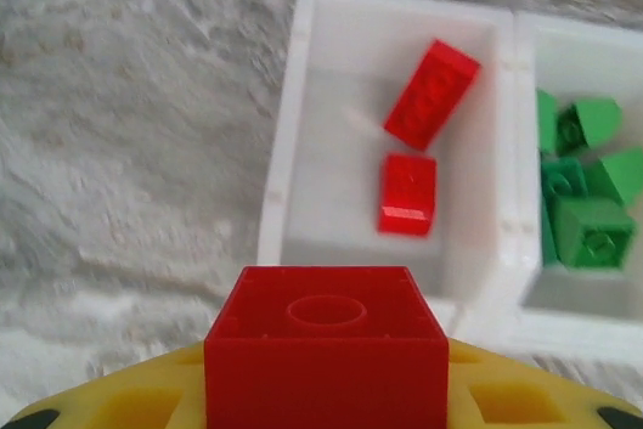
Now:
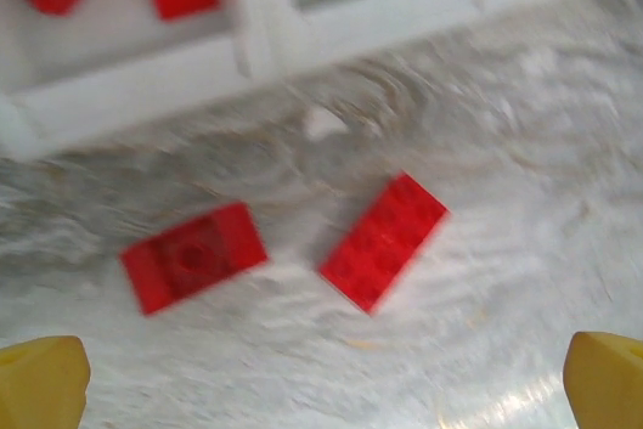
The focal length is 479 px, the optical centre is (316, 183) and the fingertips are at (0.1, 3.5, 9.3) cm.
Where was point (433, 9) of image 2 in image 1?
[623, 345]
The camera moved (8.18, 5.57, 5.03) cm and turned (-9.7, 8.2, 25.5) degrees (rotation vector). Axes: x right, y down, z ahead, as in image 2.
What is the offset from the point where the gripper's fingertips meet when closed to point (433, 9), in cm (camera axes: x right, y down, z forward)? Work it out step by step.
In image 1: (623, 345)
Lens distortion: small
Without the rotation = (623, 345) rotated by (9.7, -8.2, -25.5) degrees = (549, 135)
Parallax in y = 135 - 9 = 126 px
Pixels from centre = 135 - 183 = -48 px
Depth = (focal length · move down - pixels from centre · move ahead) / parallax = (479 · 5.57 - (-48) · 5.03) / 126 = (2668.03 - (-241.44)) / 126 = 2909.47 / 126 = 23.1 cm
Right of the camera = (x - centre x) · depth / focal length = (433 - 316) · 23.1 / 479 = 5.6 cm
Down from the camera = (y - centre y) · depth / focal length = (9 - 183) · 23.1 / 479 = -8.4 cm
From the fingertips = (right, down, depth) - fingertips = (5.6, -8.4, 23.1) - (0.1, 3.5, 9.3) = (5.5, -11.9, 13.8) cm
Between the fingers? no
